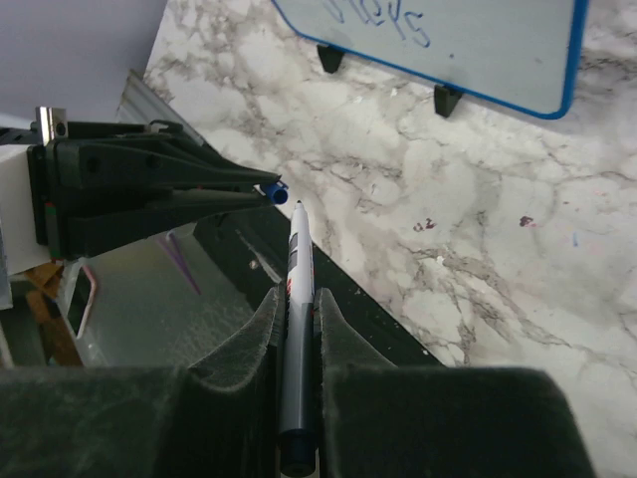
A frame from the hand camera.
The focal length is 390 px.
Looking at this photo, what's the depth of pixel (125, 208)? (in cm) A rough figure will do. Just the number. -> 21
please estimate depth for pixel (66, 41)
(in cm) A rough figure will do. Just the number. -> 62
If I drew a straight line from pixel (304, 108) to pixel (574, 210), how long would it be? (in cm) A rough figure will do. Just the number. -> 29
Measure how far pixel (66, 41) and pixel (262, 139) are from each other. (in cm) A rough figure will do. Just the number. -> 41
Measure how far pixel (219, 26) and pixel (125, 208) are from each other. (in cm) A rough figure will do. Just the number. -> 44
